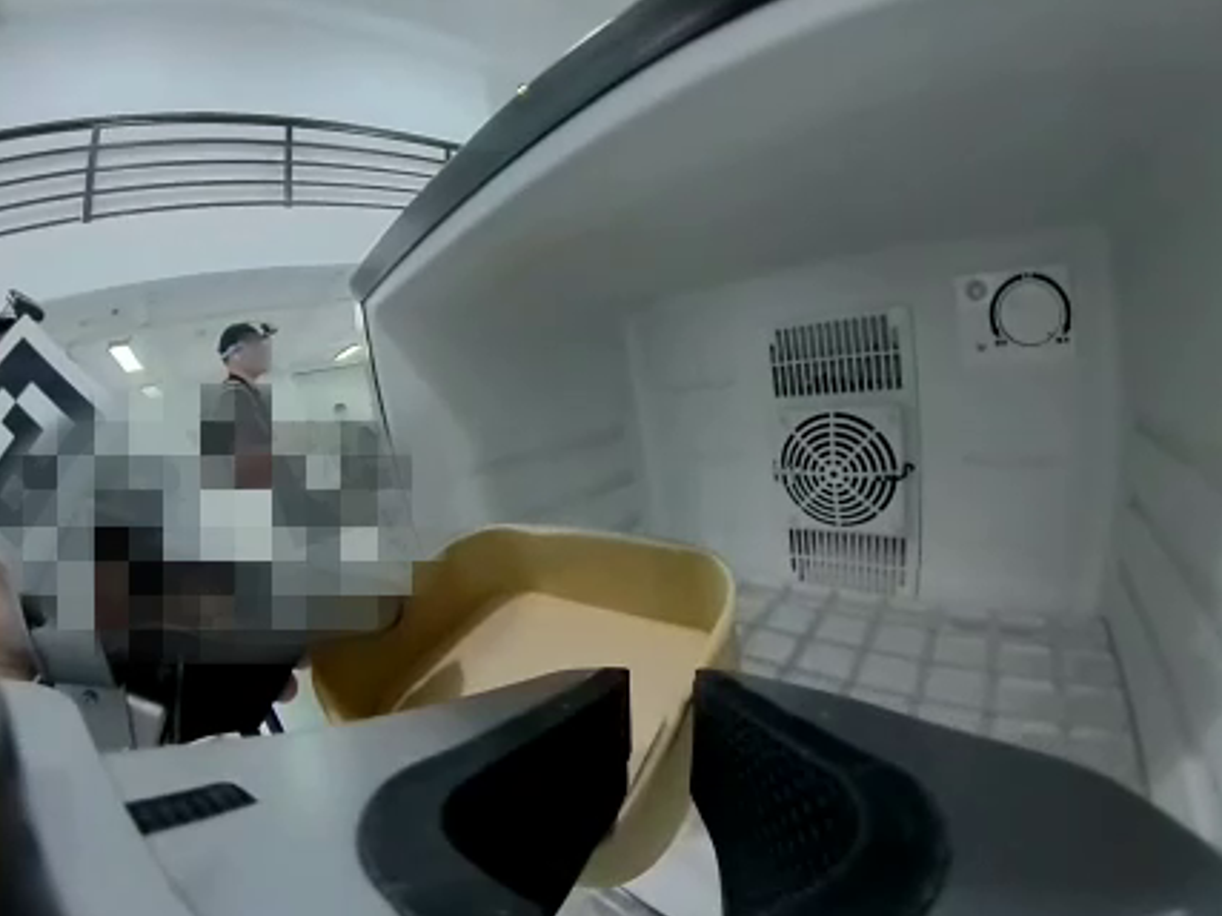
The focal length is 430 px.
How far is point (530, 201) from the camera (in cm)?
12.1
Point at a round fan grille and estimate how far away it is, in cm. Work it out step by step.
Position in the image: (837, 468)
Edges: (779, 469), (900, 469)
Size in the image = 900 − 779 = 121 px
Real size ≈ 8.0 cm
Depth = focal length × real size ÷ size in the image = 430 × 8.0 ÷ 121 = 28.4 cm
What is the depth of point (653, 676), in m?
0.14
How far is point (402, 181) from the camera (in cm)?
317.0
